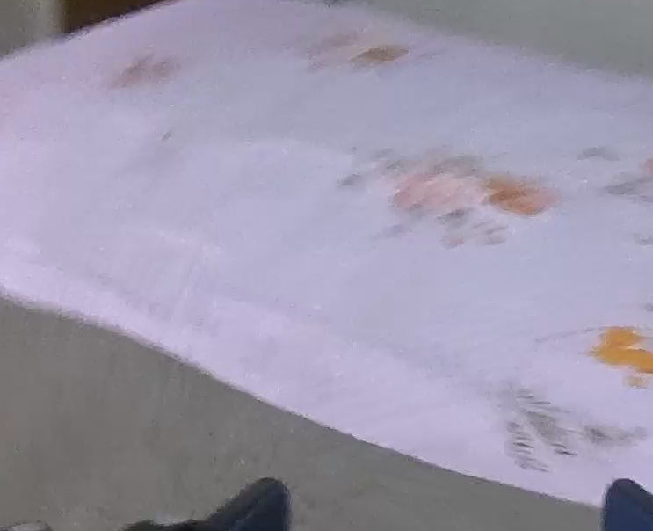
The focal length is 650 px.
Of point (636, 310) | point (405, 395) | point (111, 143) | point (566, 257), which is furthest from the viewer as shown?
point (111, 143)

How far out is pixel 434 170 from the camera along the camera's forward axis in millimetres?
518

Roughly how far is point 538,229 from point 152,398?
0.28 metres

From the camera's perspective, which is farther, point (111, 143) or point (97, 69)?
point (97, 69)

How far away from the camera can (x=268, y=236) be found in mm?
426

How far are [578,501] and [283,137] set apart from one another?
0.43m

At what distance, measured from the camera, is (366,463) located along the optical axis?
257mm

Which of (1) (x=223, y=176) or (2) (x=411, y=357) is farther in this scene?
(1) (x=223, y=176)

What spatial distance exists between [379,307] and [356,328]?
0.02 metres

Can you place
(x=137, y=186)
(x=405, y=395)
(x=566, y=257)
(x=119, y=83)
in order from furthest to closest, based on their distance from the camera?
(x=119, y=83) → (x=137, y=186) → (x=566, y=257) → (x=405, y=395)

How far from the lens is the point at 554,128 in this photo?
624 mm

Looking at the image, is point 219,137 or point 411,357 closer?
point 411,357

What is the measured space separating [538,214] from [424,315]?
15.8 centimetres

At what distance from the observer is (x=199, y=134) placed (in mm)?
597

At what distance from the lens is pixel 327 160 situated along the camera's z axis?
53.7 centimetres

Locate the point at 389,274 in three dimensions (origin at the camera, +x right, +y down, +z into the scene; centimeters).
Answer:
(3.7, 0.5, 38.8)

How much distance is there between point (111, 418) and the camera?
274 millimetres

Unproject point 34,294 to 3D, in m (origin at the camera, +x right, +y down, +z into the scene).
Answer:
(-0.184, 0.014, 0.380)

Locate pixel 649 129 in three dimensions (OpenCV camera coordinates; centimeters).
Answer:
(35.0, -15.9, 65.3)

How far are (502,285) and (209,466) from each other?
0.21 metres

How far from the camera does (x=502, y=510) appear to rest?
234 mm

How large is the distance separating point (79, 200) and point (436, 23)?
124.8 cm

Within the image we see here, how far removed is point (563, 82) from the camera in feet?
2.62
